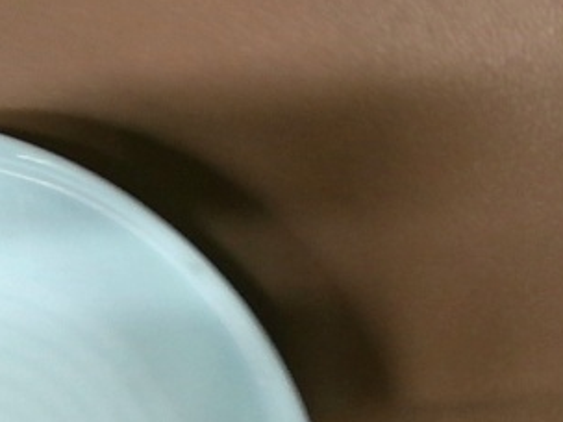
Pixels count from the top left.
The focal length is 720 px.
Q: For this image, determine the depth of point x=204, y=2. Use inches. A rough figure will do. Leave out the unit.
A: 6
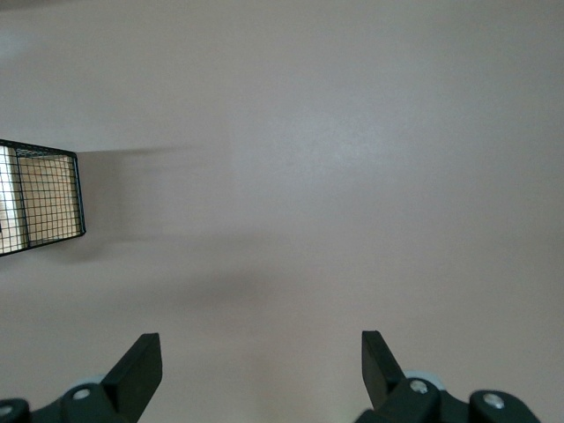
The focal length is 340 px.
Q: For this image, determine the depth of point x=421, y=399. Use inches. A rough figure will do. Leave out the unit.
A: 4
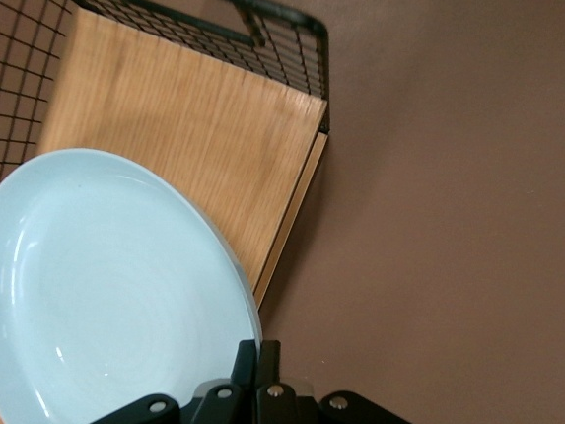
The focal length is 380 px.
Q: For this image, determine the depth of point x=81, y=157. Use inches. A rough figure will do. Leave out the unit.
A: 7
